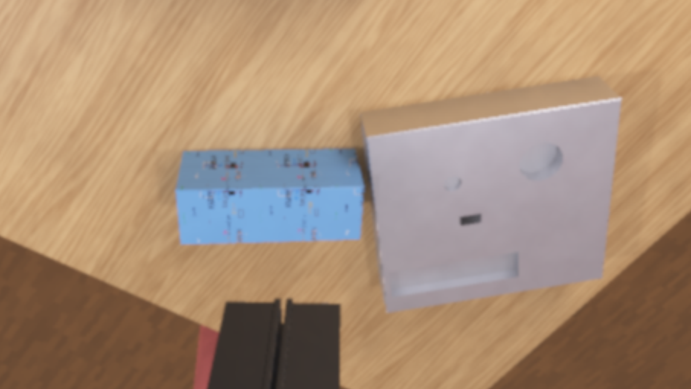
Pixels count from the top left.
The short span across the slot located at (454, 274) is 27 mm.
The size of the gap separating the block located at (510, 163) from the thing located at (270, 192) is 7 mm.
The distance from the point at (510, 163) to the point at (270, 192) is 177 mm.
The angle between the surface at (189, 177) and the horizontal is 90 degrees.
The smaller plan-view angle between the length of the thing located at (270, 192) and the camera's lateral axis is 3 degrees.
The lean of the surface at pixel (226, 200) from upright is 90 degrees.
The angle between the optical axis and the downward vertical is 35 degrees.
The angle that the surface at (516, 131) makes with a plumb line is 90 degrees.
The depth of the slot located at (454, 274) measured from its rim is 9 mm.
